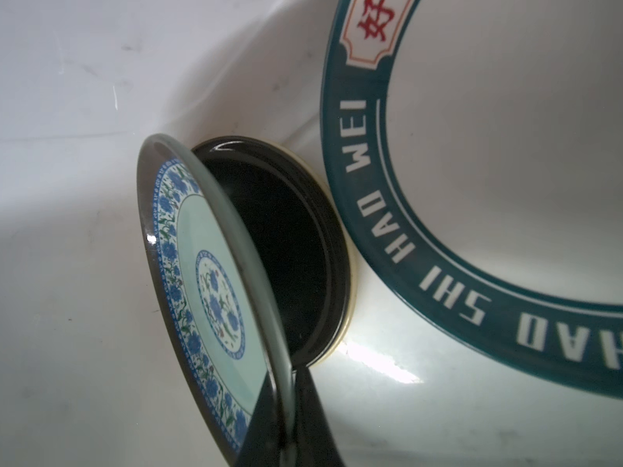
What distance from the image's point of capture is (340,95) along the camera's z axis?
0.366ft

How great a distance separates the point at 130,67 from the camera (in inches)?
4.09

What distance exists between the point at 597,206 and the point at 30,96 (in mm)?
206

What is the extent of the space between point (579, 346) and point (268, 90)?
172mm

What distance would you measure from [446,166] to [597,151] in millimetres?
41

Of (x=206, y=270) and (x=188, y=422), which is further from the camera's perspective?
(x=188, y=422)

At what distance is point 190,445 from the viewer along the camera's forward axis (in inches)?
7.21

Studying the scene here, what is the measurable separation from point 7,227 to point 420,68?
22.6 cm

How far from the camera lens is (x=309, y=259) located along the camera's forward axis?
0.147 m

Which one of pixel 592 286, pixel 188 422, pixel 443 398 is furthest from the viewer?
pixel 188 422

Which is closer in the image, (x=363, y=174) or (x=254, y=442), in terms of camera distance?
(x=254, y=442)

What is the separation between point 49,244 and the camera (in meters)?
0.154

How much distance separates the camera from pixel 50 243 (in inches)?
6.05

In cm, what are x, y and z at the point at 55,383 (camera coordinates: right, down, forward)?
(-14.8, 8.1, 14.0)

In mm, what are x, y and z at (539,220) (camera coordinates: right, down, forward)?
(80, -5, 102)

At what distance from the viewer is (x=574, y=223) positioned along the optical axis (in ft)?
0.321

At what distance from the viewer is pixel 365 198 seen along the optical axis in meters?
0.119
